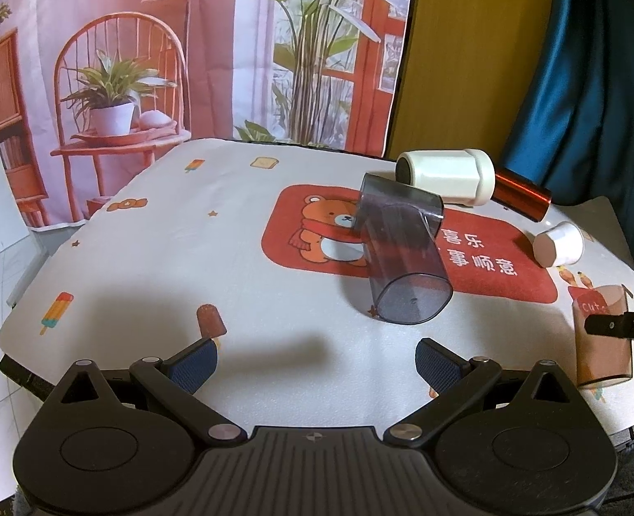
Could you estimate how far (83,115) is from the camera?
1.836 feet

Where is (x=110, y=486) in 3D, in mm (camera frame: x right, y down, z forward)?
(-38, 41, 34)

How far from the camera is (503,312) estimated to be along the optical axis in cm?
27.3

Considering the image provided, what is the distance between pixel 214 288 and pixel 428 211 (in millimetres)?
218

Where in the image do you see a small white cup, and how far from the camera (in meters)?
(559,244), 0.312 meters

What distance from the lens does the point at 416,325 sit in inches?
9.94

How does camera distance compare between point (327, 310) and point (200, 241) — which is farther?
point (200, 241)

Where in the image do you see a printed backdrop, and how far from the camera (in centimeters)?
(157, 72), 54.5 centimeters

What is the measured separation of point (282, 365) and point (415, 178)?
0.290 meters

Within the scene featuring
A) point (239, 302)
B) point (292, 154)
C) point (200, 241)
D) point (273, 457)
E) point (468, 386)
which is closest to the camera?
point (273, 457)

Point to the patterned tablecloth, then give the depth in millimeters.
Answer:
(157, 246), 294 millimeters

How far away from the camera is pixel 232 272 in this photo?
10.95 inches

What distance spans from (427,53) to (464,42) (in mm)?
94

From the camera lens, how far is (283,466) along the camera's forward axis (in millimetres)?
49

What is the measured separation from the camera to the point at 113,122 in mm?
595

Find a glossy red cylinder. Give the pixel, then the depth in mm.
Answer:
(522,194), 431 mm

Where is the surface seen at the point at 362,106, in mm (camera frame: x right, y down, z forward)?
(106, -356, 659)

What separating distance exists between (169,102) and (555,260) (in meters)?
0.809

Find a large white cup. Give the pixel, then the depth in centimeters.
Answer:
[445,178], 38.0 centimeters

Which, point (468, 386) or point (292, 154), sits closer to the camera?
point (468, 386)

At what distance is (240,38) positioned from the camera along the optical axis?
530 millimetres

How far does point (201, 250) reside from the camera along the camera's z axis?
29.7cm

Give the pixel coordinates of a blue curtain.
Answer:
(590,93)
